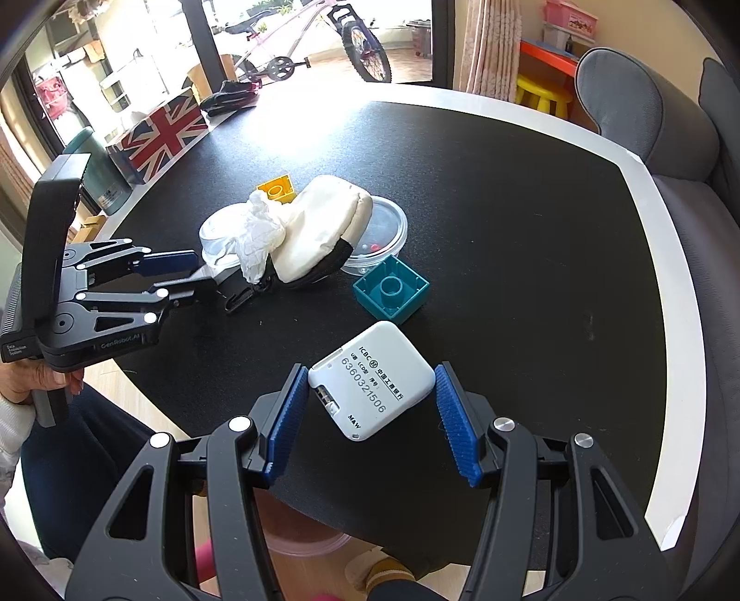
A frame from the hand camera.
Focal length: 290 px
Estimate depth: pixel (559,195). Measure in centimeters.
Approximately 21.7cm.
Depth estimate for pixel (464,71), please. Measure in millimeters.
Somewhere near 922mm.
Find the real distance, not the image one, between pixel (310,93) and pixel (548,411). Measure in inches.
Straight line: 21.3in.
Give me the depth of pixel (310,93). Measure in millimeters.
394mm, roughly.
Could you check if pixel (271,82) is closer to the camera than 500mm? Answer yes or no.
No.
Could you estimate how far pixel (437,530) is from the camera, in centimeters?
Maybe 11.0cm.
